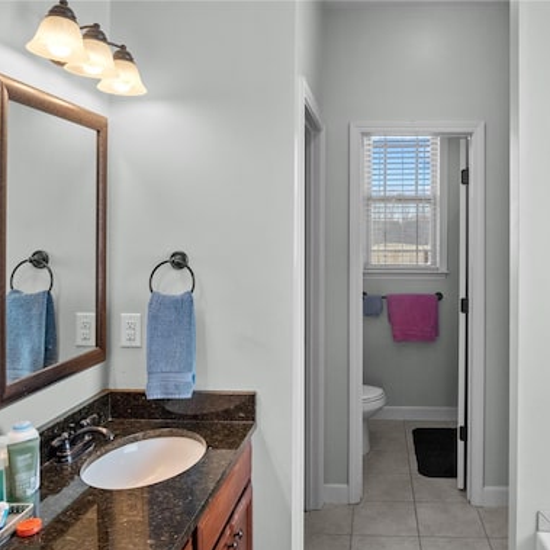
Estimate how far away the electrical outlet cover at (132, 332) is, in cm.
202.1
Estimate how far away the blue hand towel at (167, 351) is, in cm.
190.2
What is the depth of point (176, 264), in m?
1.99
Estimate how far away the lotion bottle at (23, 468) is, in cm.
134.8
